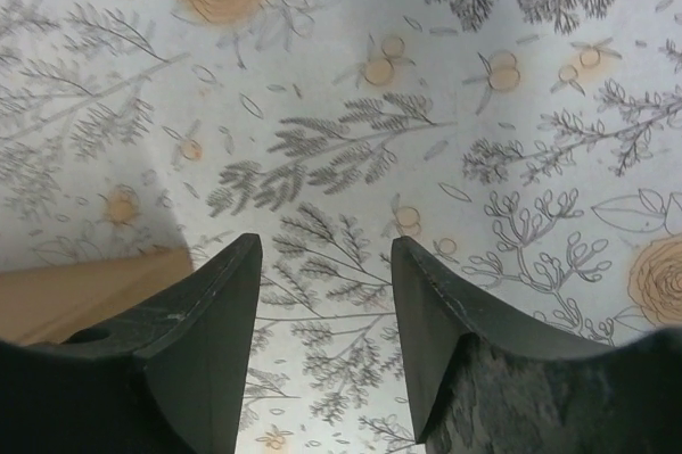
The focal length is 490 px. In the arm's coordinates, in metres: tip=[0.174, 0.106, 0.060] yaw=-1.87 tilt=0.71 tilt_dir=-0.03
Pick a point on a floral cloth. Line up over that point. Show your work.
Floral cloth: pixel (485, 81)
Spot straight below the gripper: (359, 202)
Error right in the image ≈ 0.049 m
Error up in the image ≈ 0.049 m
Image right, in the arm's axes = (cos(yaw), sin(yaw)) = (cos(-1.87), sin(-1.87)) = (-0.295, -0.956)
Image up, in the arm's axes = (-sin(yaw), cos(yaw)) = (0.956, -0.295)
Move = error right × image right + error up × image up = 0.049 × (-0.295, -0.956) + 0.049 × (0.956, -0.295) = (0.032, -0.061) m
New position = tip + move = (0.174, 0.106) + (0.032, -0.061) = (0.206, 0.045) m
Distance to move = √(0.032² + (-0.061)²) = 0.069 m
Lined up already (within 0.02 m)? 0.069 ≥ 0.02, so no
